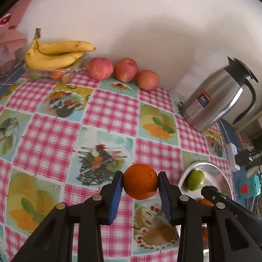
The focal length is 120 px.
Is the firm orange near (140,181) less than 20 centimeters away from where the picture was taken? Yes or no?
Yes
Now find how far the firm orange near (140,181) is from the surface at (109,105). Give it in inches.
About 9.1 inches
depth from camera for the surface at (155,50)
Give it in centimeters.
About 33.3 centimeters
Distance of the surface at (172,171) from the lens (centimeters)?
About 25.7 centimeters
